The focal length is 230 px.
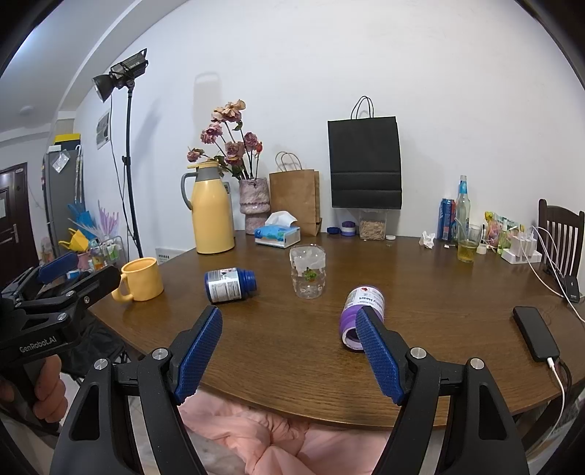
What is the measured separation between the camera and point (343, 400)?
0.677 ft

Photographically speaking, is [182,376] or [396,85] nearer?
[182,376]

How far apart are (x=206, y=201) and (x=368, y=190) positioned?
54.2 centimetres

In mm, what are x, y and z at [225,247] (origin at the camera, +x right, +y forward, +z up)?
(-219, 755, 3)

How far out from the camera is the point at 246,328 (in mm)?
350

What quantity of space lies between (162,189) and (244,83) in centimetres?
81.5

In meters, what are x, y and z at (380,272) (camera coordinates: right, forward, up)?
(0.228, 0.527, -0.061)

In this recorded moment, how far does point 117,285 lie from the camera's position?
0.131 metres

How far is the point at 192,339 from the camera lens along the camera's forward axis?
0.083m

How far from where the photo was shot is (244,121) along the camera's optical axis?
0.922 metres

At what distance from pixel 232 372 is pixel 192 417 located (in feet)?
0.388

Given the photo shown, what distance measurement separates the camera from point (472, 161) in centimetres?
62.7

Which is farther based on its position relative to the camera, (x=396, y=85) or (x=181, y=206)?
(x=181, y=206)

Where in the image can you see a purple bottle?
(361, 302)

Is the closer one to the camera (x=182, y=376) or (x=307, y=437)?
(x=182, y=376)

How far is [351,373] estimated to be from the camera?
0.805 ft

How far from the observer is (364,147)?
684mm

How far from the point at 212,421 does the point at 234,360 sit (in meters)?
0.110
